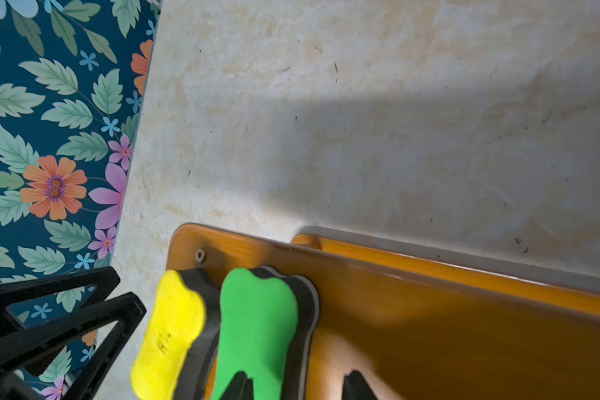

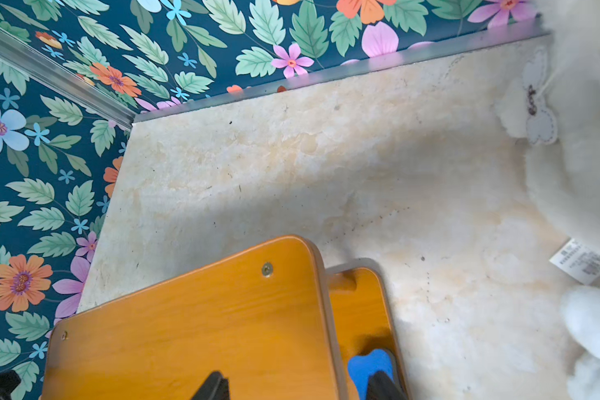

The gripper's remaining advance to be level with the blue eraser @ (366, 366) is 93 millimeters.
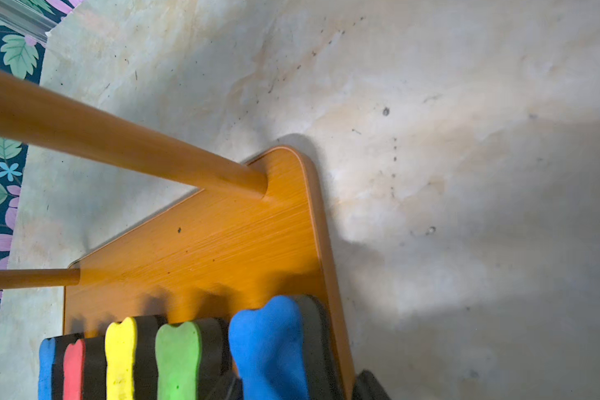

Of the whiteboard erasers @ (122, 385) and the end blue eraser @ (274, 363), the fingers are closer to the end blue eraser.
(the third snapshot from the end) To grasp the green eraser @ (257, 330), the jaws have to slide left.
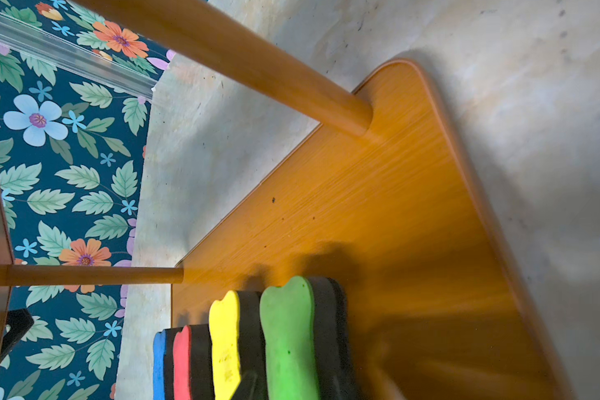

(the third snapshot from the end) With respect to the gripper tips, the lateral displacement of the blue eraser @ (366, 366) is 62 millimeters right.
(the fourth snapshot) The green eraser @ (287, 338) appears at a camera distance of 114 millimeters.
